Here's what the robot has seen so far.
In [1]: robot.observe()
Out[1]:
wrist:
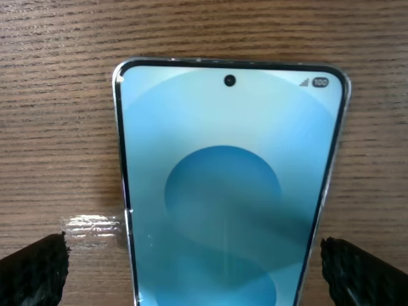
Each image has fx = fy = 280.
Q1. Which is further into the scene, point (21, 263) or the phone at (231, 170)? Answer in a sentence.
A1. Of the pair point (21, 263) and the phone at (231, 170), the one farther out is the phone at (231, 170).

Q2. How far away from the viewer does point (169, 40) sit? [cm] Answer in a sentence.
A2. The image puts point (169, 40) at a depth of 8.7 centimetres.

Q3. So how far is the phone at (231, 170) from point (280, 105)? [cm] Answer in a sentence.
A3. The estimated distance from point (280, 105) to the phone at (231, 170) is 2.8 centimetres.

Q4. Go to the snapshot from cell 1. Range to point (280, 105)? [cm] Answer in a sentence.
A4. In camera coordinates, point (280, 105) has a depth of 8.6 centimetres.

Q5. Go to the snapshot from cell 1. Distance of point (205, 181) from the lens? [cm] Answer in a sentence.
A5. Seen from the camera, point (205, 181) lies at a depth of 9.9 centimetres.

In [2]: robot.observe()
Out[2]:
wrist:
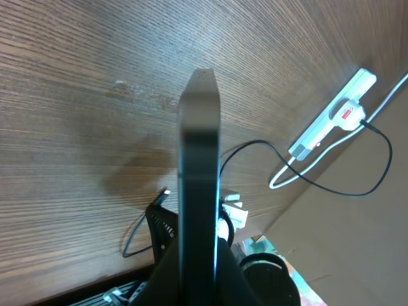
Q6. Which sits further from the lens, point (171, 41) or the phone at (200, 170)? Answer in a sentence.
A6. In terms of distance to the camera, between the phone at (200, 170) and point (171, 41) the larger belongs to point (171, 41).

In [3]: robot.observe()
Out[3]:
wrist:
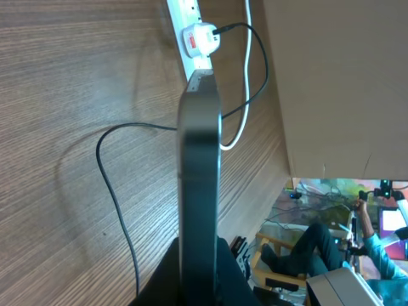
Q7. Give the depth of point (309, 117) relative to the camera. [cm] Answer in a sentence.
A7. The z-distance from the camera to point (309, 117) is 83.8 centimetres.

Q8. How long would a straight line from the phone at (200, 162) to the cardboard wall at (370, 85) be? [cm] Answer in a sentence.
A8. The distance separating the phone at (200, 162) and the cardboard wall at (370, 85) is roughly 80.6 centimetres.

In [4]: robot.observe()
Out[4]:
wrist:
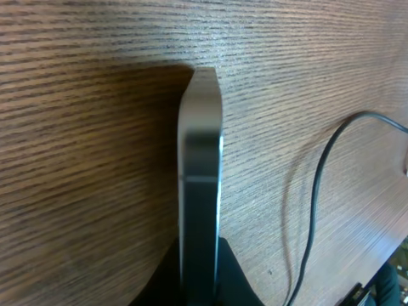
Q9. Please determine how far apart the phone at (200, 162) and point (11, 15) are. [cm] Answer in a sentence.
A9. The vector from the phone at (200, 162) to point (11, 15) has a length of 6.0 centimetres.

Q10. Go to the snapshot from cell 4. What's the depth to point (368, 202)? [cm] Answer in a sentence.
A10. Point (368, 202) sits 33.1 centimetres from the camera.

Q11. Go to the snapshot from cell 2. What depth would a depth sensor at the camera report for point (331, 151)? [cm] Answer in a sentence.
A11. From where the picture was taken, point (331, 151) is about 78.3 centimetres away.

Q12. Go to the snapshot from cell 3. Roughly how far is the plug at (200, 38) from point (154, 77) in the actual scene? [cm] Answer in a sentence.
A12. The direct distance between the plug at (200, 38) and point (154, 77) works out to 9.7 centimetres.

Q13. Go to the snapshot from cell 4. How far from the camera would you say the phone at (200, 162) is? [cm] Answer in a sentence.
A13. From the lens, the phone at (200, 162) is about 5.7 centimetres away.

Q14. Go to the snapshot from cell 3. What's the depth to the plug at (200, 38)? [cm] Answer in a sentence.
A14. The plug at (200, 38) appears at a camera distance of 43.5 centimetres.

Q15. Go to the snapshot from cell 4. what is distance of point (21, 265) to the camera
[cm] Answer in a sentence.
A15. Point (21, 265) has a depth from the camera of 9.0 centimetres.

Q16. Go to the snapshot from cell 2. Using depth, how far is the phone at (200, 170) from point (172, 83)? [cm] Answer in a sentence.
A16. The distance from the phone at (200, 170) to point (172, 83) is 20.9 centimetres.

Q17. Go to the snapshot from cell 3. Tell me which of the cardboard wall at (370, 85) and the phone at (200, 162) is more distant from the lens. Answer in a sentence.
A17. For the cardboard wall at (370, 85) versus the phone at (200, 162), the deeper object is the cardboard wall.

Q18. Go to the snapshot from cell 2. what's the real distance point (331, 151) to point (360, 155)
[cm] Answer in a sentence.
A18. From point (331, 151) to point (360, 155) it is 14.8 centimetres.

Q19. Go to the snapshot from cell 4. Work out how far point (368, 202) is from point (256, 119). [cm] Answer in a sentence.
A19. The 3D distance between point (368, 202) and point (256, 119) comes to 26.7 centimetres.

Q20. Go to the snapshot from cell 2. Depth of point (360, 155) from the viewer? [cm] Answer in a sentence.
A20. Point (360, 155) lies at roughly 85.7 centimetres from the camera.

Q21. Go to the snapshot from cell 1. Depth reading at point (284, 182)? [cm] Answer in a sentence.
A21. Measured from the camera, point (284, 182) is 9.8 centimetres away.

